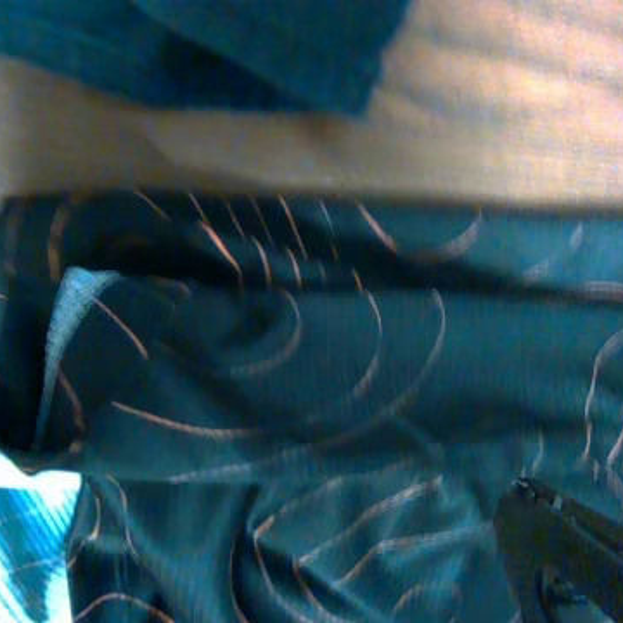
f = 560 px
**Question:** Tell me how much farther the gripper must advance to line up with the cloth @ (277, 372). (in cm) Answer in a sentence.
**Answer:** In the gripper's forward direction, the gap from the tips to the cloth @ (277, 372) measures 7.1 cm.

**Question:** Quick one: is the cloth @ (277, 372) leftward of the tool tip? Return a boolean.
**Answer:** false

